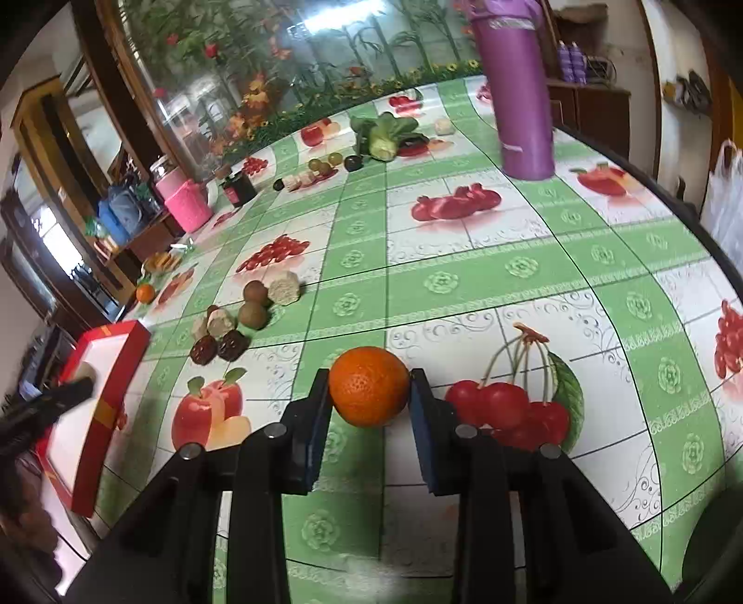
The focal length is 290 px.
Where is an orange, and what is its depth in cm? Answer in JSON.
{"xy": [370, 386], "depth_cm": 10.2}
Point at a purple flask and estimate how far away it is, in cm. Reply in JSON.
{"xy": [520, 93], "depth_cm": 17.6}
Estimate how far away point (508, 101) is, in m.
0.191
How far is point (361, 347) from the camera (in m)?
0.115
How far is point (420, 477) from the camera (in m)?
0.111
